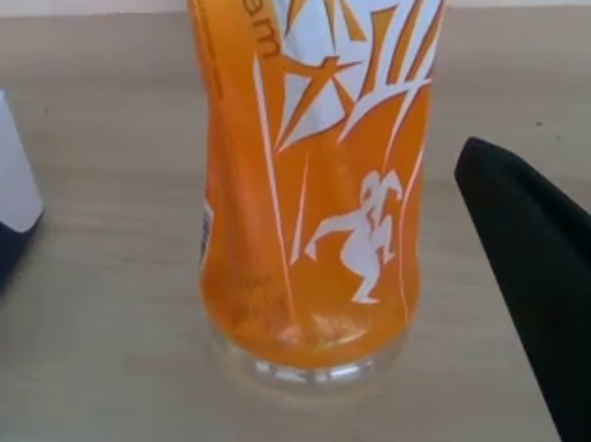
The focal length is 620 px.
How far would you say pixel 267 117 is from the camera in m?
0.131

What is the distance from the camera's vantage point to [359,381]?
8.18 inches

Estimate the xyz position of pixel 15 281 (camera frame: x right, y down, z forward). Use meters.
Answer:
(-0.113, 0.026, 0.236)

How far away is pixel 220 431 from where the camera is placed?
0.625 ft

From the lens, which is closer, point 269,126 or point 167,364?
point 269,126

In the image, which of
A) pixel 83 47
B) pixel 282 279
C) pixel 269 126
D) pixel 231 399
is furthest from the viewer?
pixel 83 47

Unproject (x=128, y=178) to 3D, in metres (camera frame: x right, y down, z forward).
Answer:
(-0.082, -0.020, 0.294)

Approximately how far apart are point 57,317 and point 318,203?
12.8 centimetres

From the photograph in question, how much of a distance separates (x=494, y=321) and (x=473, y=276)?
2.2 centimetres

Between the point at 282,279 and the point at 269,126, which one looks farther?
the point at 282,279

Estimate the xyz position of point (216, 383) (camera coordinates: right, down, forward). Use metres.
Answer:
(-0.026, 0.053, 0.204)

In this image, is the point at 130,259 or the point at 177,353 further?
the point at 130,259

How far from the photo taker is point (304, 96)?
4.92 inches

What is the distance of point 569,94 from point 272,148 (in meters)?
0.269

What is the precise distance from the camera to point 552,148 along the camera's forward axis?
31.5 cm

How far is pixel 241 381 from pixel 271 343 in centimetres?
3.2

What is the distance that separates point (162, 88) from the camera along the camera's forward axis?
37.1cm

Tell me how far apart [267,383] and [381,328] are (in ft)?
0.150

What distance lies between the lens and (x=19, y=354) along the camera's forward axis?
0.682ft

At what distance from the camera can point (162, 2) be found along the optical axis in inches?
18.65

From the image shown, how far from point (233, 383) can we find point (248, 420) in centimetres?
1.5

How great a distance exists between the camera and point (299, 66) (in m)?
0.120

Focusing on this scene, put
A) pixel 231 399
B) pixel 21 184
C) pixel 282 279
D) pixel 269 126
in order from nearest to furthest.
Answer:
pixel 269 126, pixel 282 279, pixel 231 399, pixel 21 184
